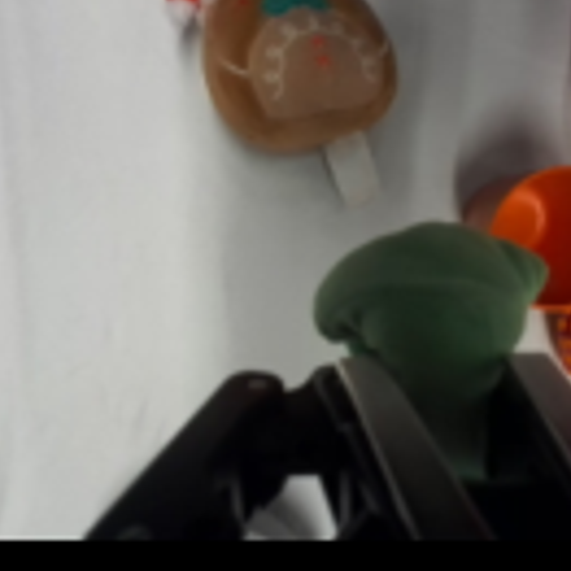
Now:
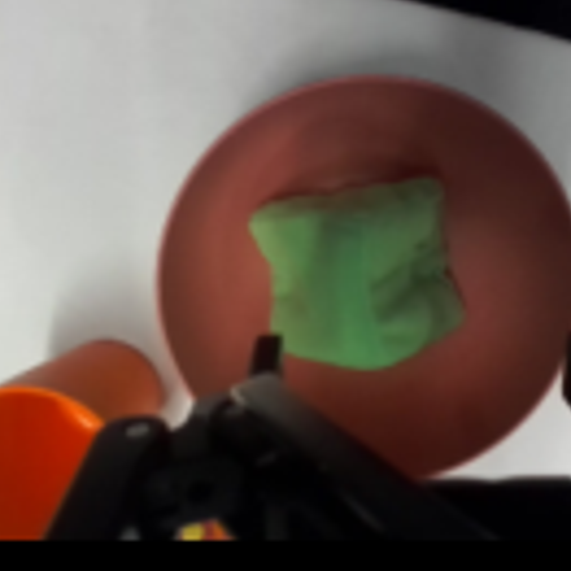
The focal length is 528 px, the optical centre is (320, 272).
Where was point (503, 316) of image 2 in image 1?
out of view
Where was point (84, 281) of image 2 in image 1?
[476, 133]
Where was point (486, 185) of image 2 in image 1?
out of view
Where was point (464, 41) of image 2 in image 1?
out of view
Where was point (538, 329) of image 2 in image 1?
out of view
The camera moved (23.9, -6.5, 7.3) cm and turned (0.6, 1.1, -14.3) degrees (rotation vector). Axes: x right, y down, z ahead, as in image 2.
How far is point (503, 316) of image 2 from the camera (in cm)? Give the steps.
Match in image 1: out of view, so can't triangulate
Depth ≈ 25.2 cm
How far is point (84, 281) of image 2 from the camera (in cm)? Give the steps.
Match in image 1: (476, 133)
Lens distortion: small
With the camera's turn undone = (476, 133) rotated by (-0.6, -1.1, 14.3) degrees = (493, 181)
Disparity in x = 493 − 84 = 409 px
Pixels from centre = 493 − 320 = 173 px
Depth = (focal length × move right − pixels from centre × move ahead) ÷ disparity = (528 × 23.9 − 173 × 7.3) ÷ 409 = (12619.2 − 1262.9) ÷ 409 = 11356.3 ÷ 409 = 27.8 cm
